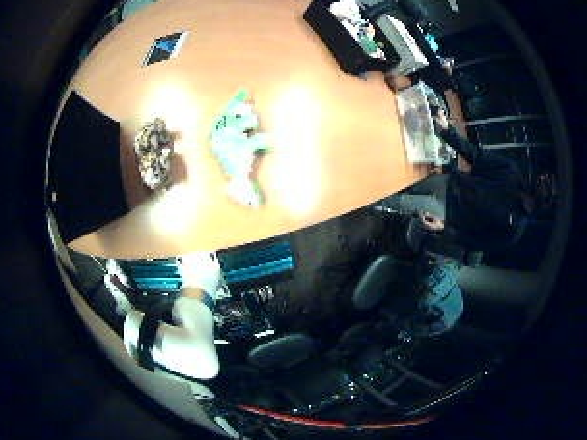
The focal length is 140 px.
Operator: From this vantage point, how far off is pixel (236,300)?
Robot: ~0.532m
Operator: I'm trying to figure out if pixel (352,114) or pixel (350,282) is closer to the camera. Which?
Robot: pixel (352,114)
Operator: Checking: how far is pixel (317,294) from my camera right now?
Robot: ~1.564m
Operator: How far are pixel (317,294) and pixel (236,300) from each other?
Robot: ~1.250m
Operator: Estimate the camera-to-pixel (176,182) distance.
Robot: ~0.303m
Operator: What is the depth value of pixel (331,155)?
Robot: ~0.429m
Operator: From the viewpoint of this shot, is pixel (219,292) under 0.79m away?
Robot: yes
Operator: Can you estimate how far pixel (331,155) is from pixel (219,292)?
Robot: ~0.576m
